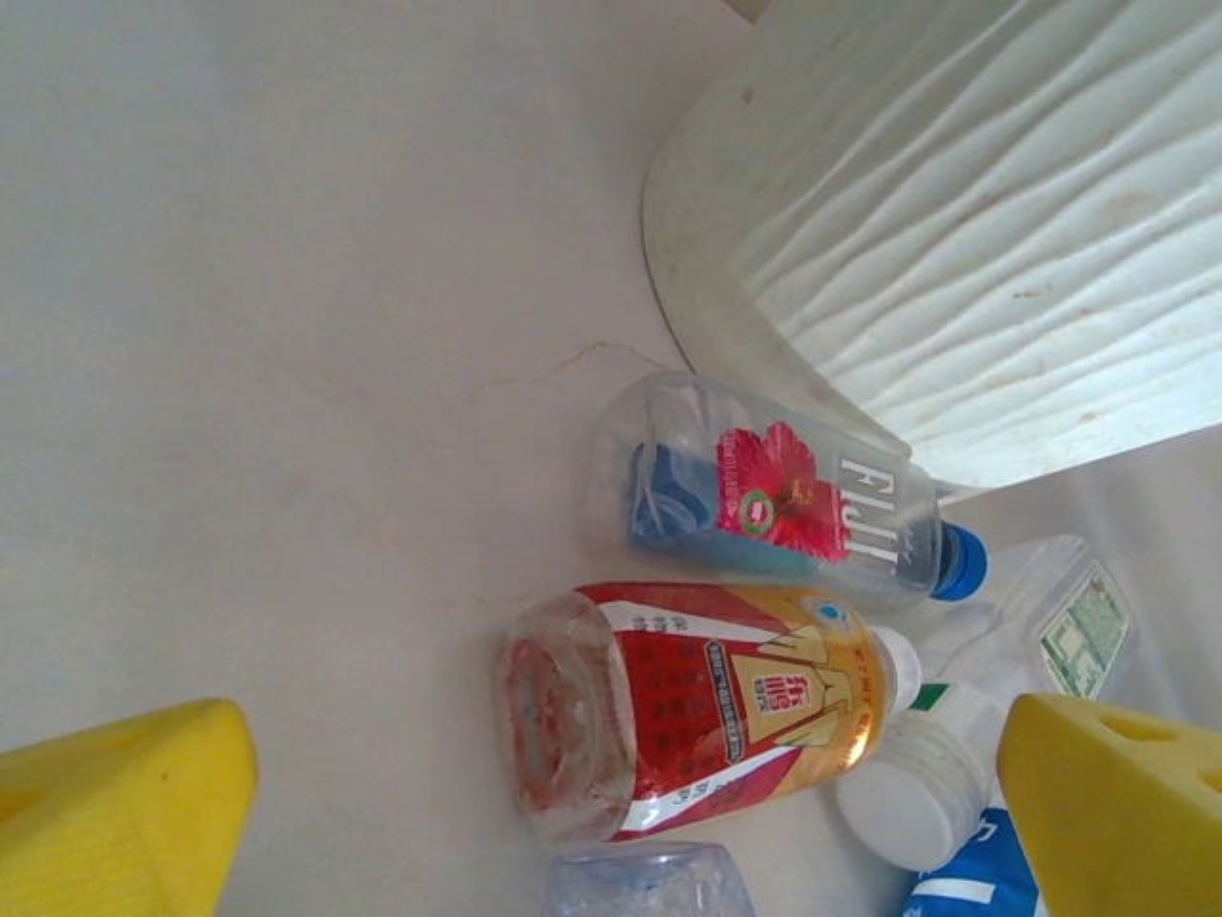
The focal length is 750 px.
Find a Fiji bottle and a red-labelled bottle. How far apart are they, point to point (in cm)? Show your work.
Fiji bottle: at (785, 497), depth ≈ 22.4 cm
Red-labelled bottle: at (736, 703), depth ≈ 17.6 cm
Gap across the image ≈ 5.1 cm
Depth gap = 22.4 − 17.6 = 4.8 cm
Distance = √(gap across the image² + depth gap²) = √(5.1² + 4.8²) = 7.0 cm
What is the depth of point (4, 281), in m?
0.177
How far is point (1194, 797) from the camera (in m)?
0.064
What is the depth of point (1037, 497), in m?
0.430
